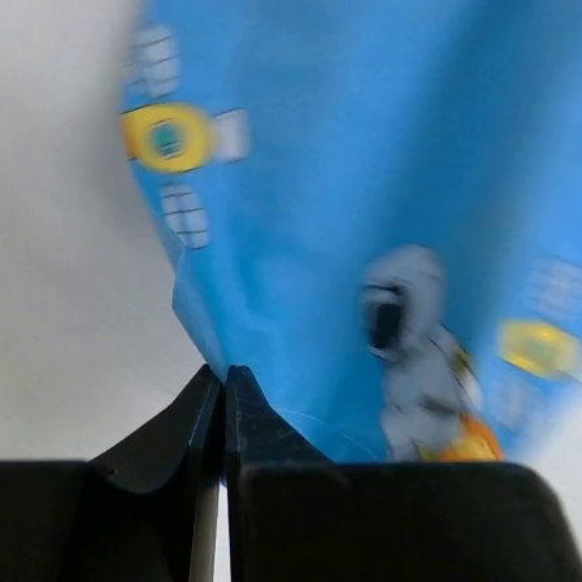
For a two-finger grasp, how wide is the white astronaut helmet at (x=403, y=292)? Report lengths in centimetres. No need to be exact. Approximately 3 centimetres.
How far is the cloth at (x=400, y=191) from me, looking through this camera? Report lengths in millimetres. Roughly 185 millimetres.
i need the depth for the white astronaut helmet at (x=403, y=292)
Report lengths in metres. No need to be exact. The depth is 0.20 metres.
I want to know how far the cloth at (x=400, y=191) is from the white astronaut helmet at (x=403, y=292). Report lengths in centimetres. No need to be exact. That's roughly 4 centimetres.
